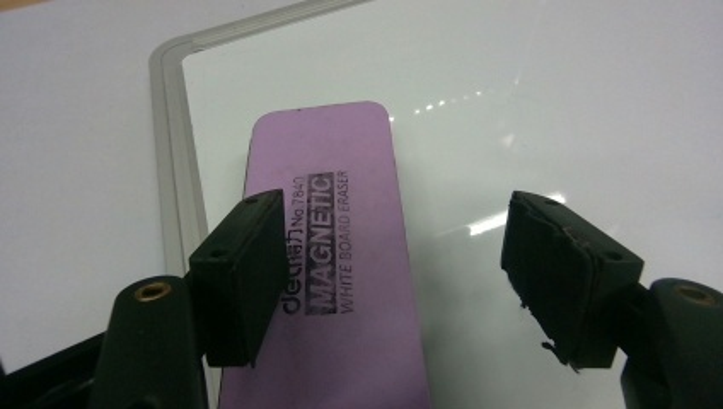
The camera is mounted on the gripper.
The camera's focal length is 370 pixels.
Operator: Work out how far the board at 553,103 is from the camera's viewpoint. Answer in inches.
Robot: 6.7
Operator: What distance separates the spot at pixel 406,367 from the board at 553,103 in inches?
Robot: 5.7
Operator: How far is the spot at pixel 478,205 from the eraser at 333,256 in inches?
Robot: 3.0
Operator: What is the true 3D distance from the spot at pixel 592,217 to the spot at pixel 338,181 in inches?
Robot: 3.9
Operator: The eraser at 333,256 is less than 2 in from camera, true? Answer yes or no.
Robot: No.
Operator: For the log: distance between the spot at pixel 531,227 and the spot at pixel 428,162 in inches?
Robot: 3.0
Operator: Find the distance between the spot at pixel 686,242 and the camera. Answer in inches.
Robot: 5.2
